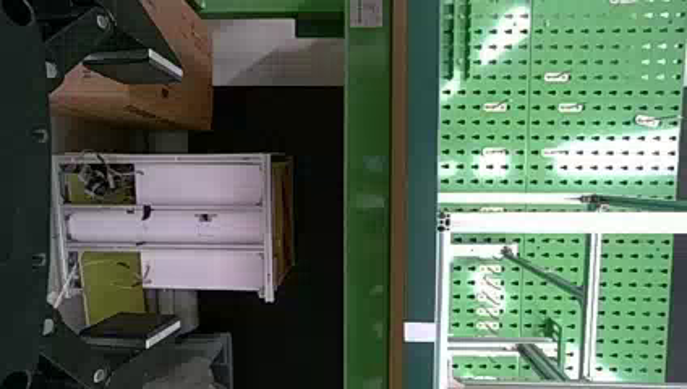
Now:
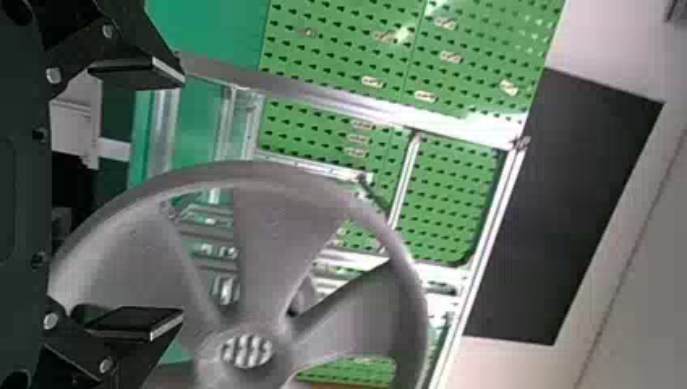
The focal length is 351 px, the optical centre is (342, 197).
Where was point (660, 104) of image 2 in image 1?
out of view
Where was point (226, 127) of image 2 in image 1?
hidden
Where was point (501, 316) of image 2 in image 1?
out of view
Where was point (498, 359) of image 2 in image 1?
out of view
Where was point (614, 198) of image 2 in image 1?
out of view
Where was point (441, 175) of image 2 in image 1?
hidden
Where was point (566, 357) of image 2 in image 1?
out of view
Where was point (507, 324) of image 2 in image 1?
out of view
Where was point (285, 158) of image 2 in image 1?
hidden
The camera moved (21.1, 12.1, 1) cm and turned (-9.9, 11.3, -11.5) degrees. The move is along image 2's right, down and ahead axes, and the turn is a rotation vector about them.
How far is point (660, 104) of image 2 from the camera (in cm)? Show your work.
Match in image 1: out of view, so can't triangulate
Estimated depth: about 144.1 cm
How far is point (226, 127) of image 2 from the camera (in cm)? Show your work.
Match in image 1: hidden, so can't triangulate
Estimated depth: about 75.9 cm
